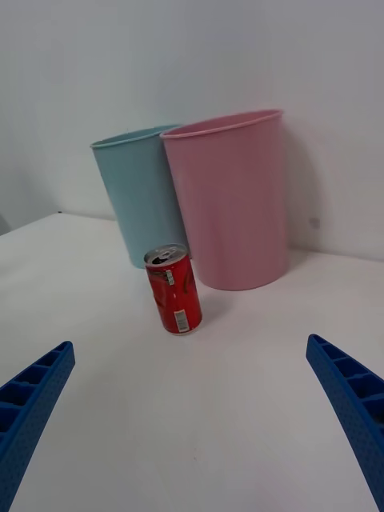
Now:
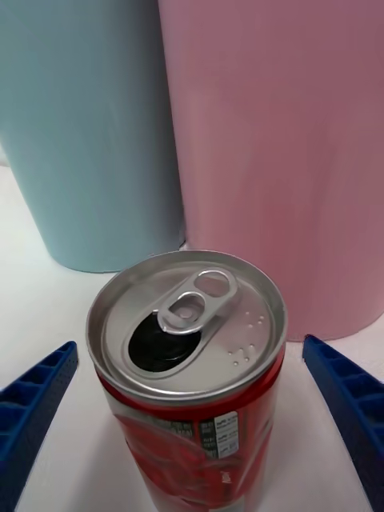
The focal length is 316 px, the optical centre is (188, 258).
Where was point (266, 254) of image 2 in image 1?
[211, 251]
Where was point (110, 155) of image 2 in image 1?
[157, 215]
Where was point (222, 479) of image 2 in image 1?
[174, 297]
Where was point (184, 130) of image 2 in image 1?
[180, 206]
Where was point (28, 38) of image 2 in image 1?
[128, 177]
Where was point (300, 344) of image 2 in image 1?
[233, 291]
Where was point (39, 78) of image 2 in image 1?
[131, 189]
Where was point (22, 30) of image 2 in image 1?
[126, 175]
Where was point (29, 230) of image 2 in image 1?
[120, 252]
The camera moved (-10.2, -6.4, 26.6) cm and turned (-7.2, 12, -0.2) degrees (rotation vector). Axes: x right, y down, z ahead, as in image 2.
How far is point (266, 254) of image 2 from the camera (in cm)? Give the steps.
Match in image 1: (211, 251)
Lens distortion: small
Corrected for the turn = (211, 251) rotated by (7.2, -12, 0.2) degrees = (144, 211)
Disparity in x = 144 - 266 = -122 px
Pixels from centre = 144 - 188 = -44 px
Depth = (focal length * move right - pixels from centre * move ahead) / disparity = (316 * (-10.2) - (-44) * 26.6) / (-122) = (-3223.2 - (-1170.4)) / (-122) = -2052.8 / (-122) = 16.8 cm
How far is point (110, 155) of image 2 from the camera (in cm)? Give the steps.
Match in image 1: (157, 215)
Lens distortion: small
Corrected for the turn = (157, 215) rotated by (7.2, -12, 0.2) degrees = (86, 170)
Disparity in x = 86 - 110 = -24 px
Pixels from centre = 86 - 188 = -102 px
Depth = (focal length * move right - pixels from centre * move ahead) / disparity = (316 * (-10.2) - (-102) * 26.6) / (-24) = (-3223.2 - (-2713.2)) / (-24) = -510 / (-24) = 21.2 cm
